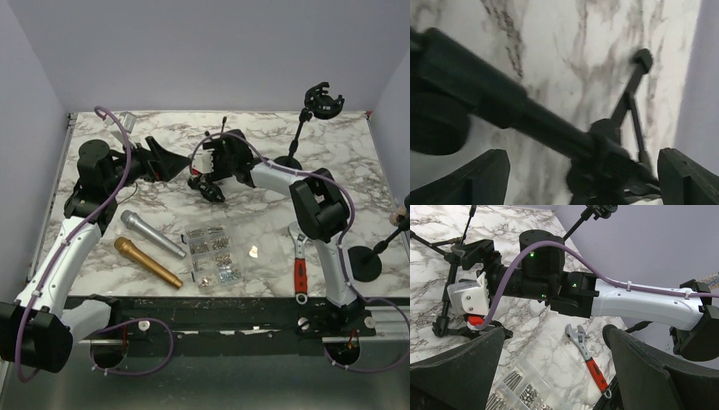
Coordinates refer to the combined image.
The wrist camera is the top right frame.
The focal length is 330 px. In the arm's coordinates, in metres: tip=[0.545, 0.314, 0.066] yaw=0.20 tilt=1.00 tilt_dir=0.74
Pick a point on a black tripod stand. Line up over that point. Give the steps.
Black tripod stand: pixel (493, 98)
Spot straight below the gripper: (582, 155)
Offset right in the picture ≈ -0.040 m
Offset up in the picture ≈ 0.041 m
Picture right, in the arm's axes = (cos(yaw), sin(yaw)) = (cos(0.20), sin(0.20)) = (0.980, 0.199)
Picture up, in the arm's axes = (-sin(yaw), cos(yaw)) = (-0.199, 0.980)
Move = offset right * picture right + offset up * picture up = -0.040 * (0.980, 0.199) + 0.041 * (-0.199, 0.980) = (-0.047, 0.032) m
Target = tip + move = (0.545, 0.314) + (-0.047, 0.032) = (0.498, 0.346) m
Length of the move = sqrt((-0.047)^2 + 0.032^2) = 0.057 m
Lined up to begin with (within 0.02 m)? 0.057 >= 0.02, so no
